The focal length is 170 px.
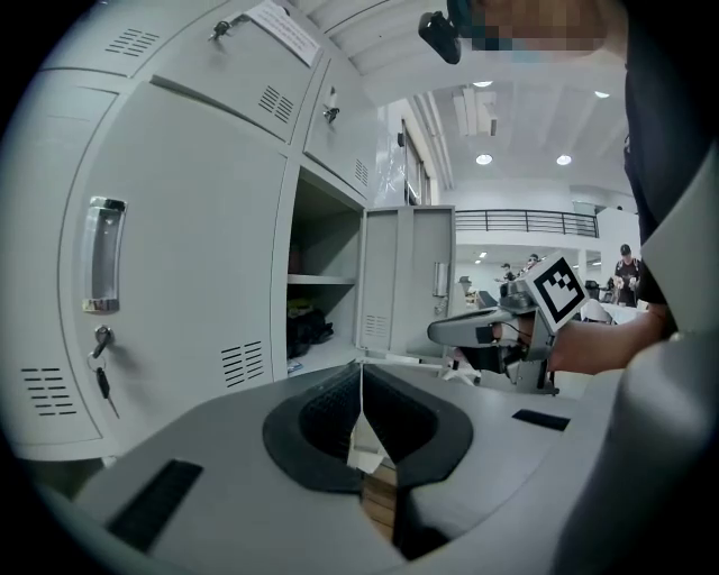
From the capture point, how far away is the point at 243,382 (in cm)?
20.7

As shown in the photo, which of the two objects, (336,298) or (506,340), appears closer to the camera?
(506,340)

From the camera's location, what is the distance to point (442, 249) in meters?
0.421

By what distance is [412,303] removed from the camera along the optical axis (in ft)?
1.479

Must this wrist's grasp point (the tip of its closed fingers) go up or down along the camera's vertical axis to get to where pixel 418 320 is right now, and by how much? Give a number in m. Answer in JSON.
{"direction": "down", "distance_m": 0.039}

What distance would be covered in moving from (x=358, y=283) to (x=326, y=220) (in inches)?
11.40

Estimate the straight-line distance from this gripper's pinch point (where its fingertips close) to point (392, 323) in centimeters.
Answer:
37.1

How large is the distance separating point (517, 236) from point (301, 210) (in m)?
5.248

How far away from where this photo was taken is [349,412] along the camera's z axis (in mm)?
83

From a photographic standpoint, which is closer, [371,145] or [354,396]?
[354,396]

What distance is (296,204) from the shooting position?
45.0 centimetres

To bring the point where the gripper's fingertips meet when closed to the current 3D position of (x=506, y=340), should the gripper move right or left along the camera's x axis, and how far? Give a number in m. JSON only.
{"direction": "right", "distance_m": 0.159}

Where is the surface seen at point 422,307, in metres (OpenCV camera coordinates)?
(0.164, 0.055, 0.441)

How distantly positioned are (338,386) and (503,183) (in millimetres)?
5496

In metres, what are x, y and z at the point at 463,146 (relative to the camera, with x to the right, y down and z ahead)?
(2.307, -3.202, 2.867)

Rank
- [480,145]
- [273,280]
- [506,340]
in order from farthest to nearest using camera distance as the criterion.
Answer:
[480,145] → [273,280] → [506,340]

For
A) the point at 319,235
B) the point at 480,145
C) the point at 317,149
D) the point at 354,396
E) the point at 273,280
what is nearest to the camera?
the point at 354,396

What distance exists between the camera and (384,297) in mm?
481

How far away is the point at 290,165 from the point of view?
0.255 metres

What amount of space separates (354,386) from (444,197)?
5217mm

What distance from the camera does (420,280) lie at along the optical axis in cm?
44.3

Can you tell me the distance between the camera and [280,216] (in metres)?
0.255

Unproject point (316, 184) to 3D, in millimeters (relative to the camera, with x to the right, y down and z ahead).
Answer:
(-101, -226, 335)

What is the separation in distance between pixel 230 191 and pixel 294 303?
532 mm

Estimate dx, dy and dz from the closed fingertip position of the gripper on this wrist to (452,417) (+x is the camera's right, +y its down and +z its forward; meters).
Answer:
(0.024, -0.007, -0.063)

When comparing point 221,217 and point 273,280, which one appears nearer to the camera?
point 221,217

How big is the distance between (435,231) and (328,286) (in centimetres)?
39.7
